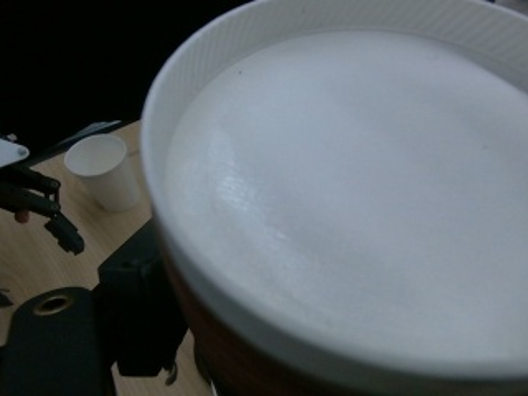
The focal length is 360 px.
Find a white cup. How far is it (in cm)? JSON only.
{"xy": [98, 162], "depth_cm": 49.3}
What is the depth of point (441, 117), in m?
0.099
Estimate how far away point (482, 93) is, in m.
0.103
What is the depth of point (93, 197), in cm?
52.5
